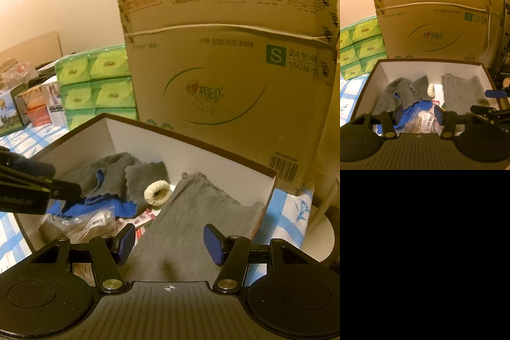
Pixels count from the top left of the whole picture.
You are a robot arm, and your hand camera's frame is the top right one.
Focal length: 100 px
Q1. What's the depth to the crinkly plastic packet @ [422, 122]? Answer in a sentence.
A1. From the viewpoint of this photo, the crinkly plastic packet @ [422, 122] is 8.9 inches away.

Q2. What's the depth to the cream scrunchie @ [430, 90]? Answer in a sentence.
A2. From the viewpoint of this photo, the cream scrunchie @ [430, 90] is 11.9 inches away.

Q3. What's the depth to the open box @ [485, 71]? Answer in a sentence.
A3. From the viewpoint of this photo, the open box @ [485, 71] is 10.1 inches away.

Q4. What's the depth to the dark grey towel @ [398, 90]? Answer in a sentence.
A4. From the viewpoint of this photo, the dark grey towel @ [398, 90] is 11.7 inches away.

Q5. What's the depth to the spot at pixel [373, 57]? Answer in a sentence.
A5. From the viewpoint of this photo, the spot at pixel [373, 57] is 14.7 inches away.

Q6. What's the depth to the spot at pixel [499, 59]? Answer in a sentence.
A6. From the viewpoint of this photo, the spot at pixel [499, 59] is 25.7 inches away.

